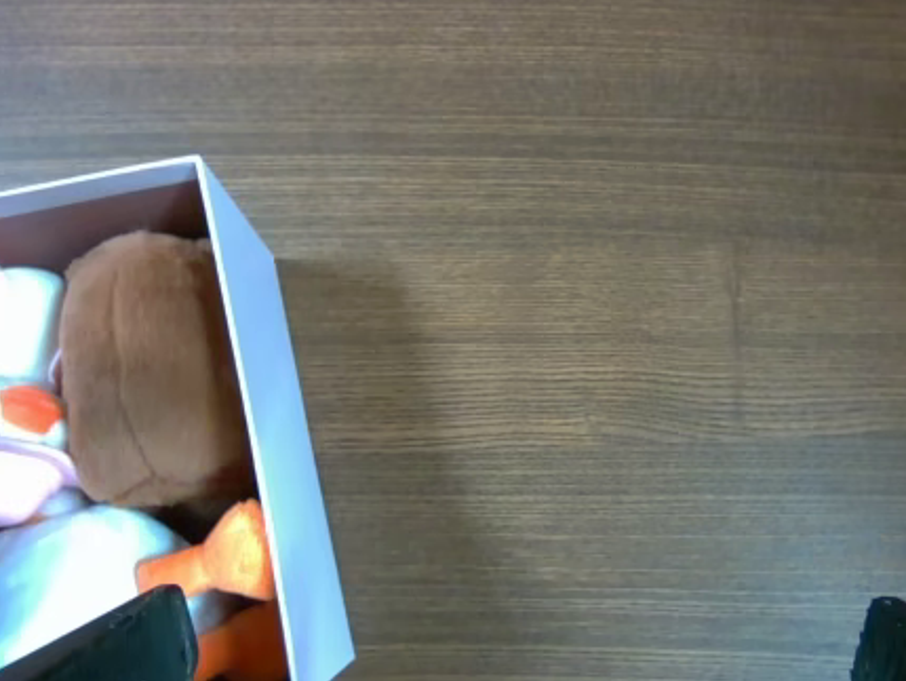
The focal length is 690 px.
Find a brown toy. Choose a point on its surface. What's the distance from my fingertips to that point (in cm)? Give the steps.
Where the fingertips would meet: pixel (535, 622), depth ~ 9.5 cm
Brown toy: pixel (148, 361), depth ~ 23.3 cm
Forward = object depth - fingertip depth = 23.3 - 9.5 = 13.8 cm
Right of the fingertips ~ -13.3 cm
Down from the fingertips ~ -3.8 cm
Straight-line distance = sqrt(forward**2 + right**2 + down**2) = sqrt(13.8**2 + (-13.3)**2 + (-3.8)**2) = 19.5 cm
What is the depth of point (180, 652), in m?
0.089
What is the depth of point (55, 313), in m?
0.260
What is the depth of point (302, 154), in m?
0.345
